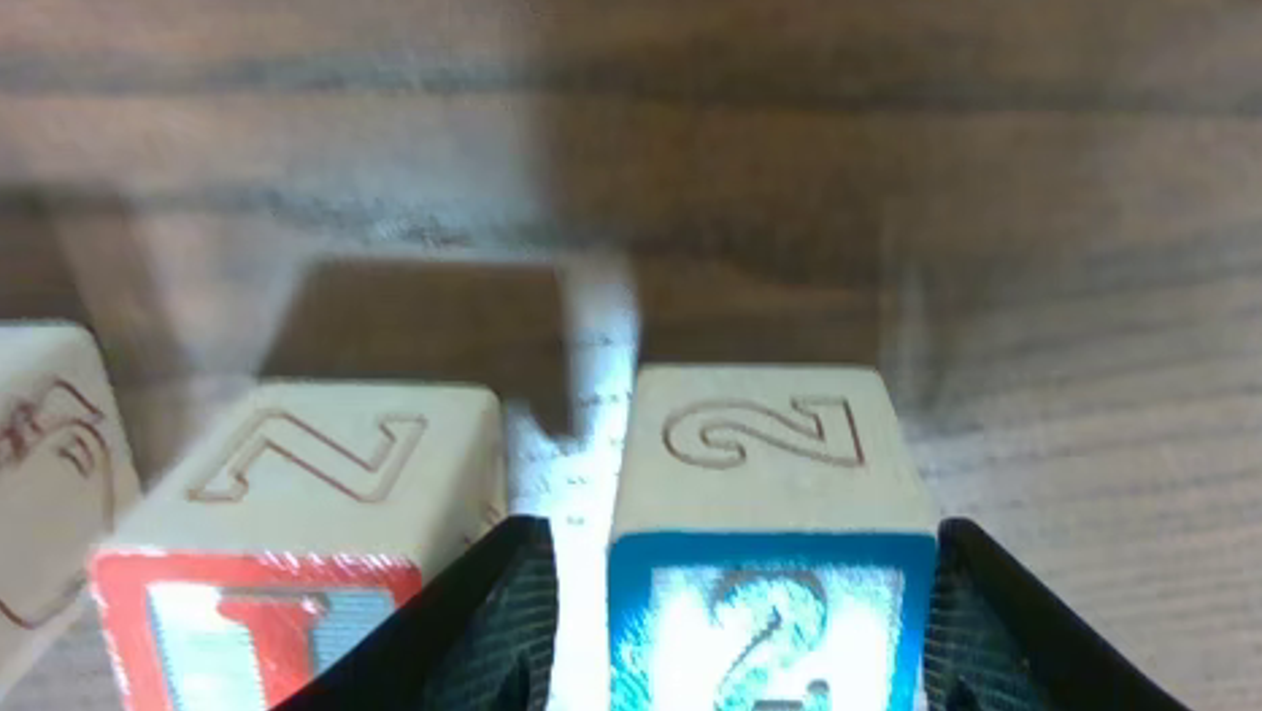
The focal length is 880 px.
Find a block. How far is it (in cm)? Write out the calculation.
Position in the image: (774, 512)
Endpoints: (609, 552), (933, 552)
Size in pixels = 933 - 609 = 324 px
Physical size ~ 2.8 cm
Depth = focal length * physical size / size in pixels = 880 * 2.8 / 324 = 7.6 cm
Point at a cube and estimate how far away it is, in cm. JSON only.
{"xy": [331, 496], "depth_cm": 8.5}
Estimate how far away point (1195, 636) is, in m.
0.12
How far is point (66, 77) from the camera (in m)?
0.09
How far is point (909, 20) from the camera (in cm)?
9.1
